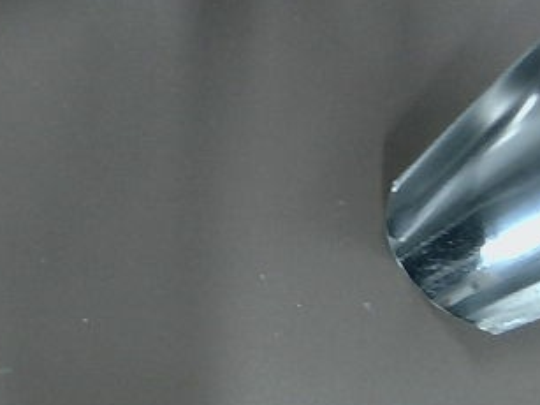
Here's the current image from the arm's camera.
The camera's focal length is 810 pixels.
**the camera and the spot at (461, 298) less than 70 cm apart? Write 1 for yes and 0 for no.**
1

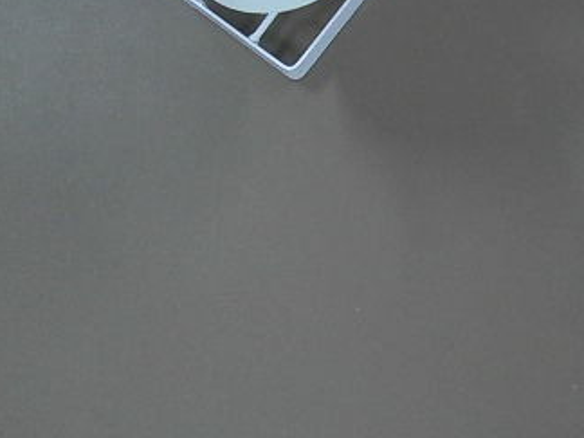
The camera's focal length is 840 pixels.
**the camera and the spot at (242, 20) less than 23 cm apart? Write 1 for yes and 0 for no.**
0

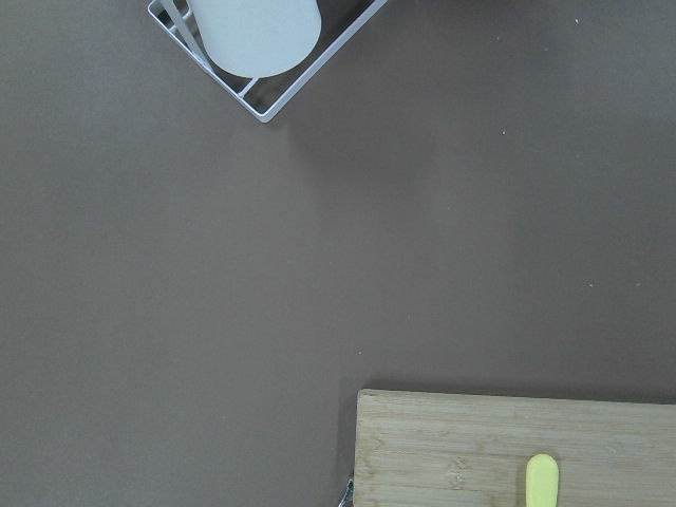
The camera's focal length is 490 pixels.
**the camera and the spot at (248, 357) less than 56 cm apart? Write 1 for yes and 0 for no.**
1

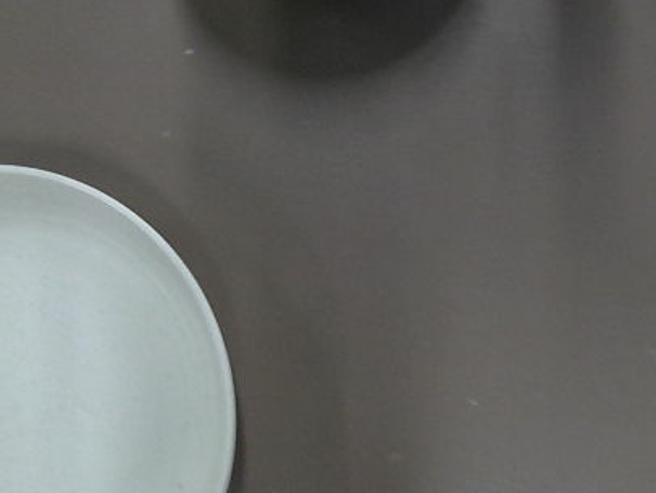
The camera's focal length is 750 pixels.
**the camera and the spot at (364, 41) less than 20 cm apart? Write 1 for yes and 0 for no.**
0

